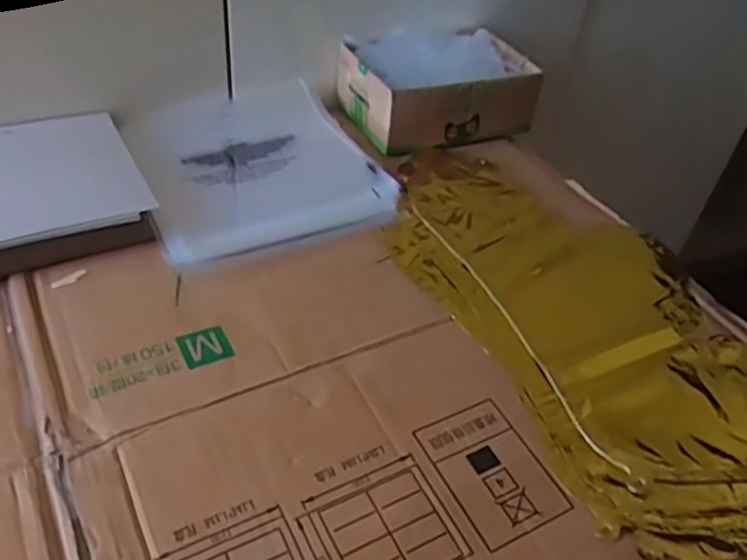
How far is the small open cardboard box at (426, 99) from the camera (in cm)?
72.5
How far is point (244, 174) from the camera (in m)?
0.651
